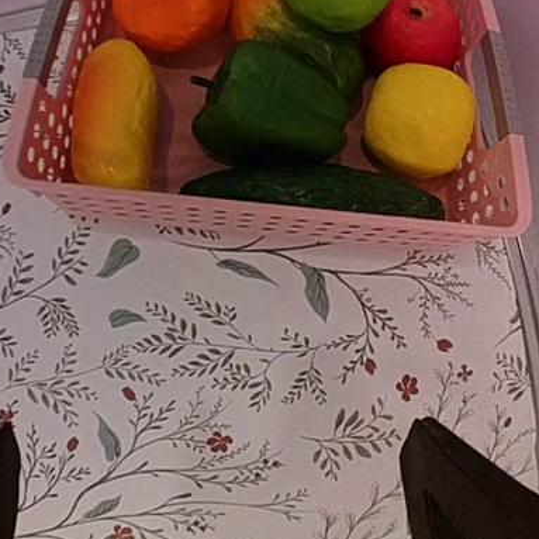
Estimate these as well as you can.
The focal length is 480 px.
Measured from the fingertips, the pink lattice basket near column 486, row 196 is 0.256 m away.
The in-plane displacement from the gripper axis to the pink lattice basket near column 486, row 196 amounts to 0.178 m to the right and 0.020 m down.
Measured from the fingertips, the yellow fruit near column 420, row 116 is 0.239 m away.
